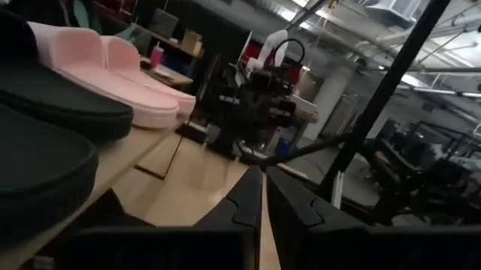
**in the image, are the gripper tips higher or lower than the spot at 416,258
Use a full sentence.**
The gripper tips are higher in the image.

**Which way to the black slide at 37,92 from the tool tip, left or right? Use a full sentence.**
Measured against the claw, the black slide at 37,92 lies left.

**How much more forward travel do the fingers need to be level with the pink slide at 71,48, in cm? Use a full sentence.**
Along where the gripper points, the separation between its tips and the pink slide at 71,48 is 19.2 centimetres.

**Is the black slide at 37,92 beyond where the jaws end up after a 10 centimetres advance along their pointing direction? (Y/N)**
N.

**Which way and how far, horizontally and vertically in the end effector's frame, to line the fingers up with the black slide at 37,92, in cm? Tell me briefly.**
Shift 15.2 centimetres left and 2.8 centimetres up.

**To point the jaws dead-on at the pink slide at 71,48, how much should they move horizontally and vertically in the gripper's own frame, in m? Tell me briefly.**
You'd move 0.204 metres left and 0.057 metres up.

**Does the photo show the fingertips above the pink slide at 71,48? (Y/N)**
N.

